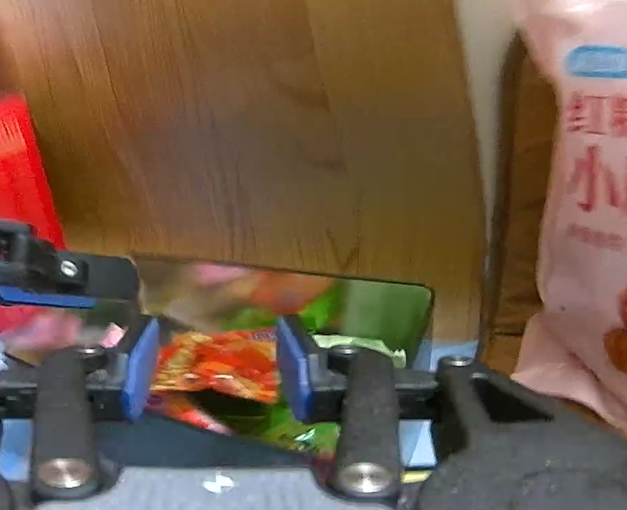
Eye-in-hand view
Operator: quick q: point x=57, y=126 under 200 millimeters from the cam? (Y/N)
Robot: N
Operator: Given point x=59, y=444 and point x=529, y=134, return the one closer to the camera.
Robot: Looks like point x=59, y=444.
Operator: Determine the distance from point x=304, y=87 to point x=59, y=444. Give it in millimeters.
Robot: ~280 millimeters
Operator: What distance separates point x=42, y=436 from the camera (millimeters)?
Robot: Estimated at 62 millimeters.
